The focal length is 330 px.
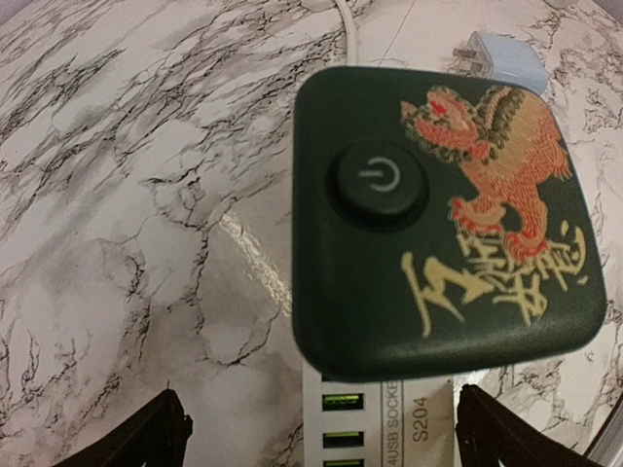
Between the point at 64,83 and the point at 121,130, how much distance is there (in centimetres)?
10.0

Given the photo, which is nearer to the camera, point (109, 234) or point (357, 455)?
point (357, 455)

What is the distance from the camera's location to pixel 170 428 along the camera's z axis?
83mm

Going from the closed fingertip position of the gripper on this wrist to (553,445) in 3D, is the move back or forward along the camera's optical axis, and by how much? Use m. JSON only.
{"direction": "back", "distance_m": 0.040}

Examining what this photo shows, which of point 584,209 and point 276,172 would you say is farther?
point 276,172

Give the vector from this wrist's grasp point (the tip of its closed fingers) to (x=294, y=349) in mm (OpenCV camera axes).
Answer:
(-10, -10, 33)

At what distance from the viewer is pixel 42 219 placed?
0.471 feet

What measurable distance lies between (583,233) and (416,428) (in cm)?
7.5

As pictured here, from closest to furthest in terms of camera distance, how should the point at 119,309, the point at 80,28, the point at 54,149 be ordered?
the point at 119,309
the point at 54,149
the point at 80,28

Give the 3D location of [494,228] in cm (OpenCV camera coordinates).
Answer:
(2.6, -0.2, 4.4)

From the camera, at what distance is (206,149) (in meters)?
0.16

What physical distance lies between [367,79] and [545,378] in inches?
5.90

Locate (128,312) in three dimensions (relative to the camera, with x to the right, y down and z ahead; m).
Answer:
(-0.084, 0.032, 0.129)

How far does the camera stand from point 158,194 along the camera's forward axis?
0.15 m

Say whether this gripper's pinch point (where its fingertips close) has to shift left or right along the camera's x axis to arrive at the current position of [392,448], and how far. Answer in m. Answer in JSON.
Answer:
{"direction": "right", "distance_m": 0.022}

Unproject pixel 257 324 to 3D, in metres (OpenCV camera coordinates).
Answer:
(-0.024, 0.034, 0.129)

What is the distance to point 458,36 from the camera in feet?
0.64

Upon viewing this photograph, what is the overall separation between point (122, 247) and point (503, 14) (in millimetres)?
341

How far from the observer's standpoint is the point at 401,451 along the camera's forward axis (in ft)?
0.28

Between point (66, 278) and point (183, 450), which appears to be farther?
point (66, 278)

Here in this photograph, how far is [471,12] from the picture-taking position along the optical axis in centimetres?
21.0

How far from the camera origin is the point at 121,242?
0.14m

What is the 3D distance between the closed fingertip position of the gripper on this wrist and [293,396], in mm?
29

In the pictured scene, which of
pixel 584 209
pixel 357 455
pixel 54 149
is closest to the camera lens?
pixel 584 209

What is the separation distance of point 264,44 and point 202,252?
0.462 ft

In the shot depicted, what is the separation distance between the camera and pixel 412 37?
19.1cm

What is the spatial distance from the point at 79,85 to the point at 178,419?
0.767ft
